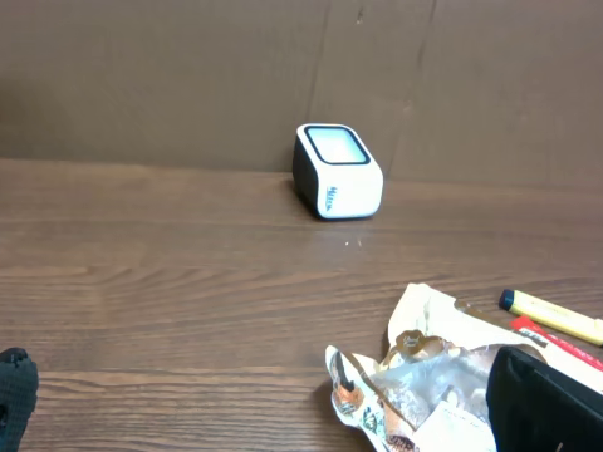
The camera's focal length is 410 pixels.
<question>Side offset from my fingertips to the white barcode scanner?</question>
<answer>Should be 9.7 cm right.</answer>
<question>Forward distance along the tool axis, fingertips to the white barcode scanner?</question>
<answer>It's 39.4 cm.</answer>
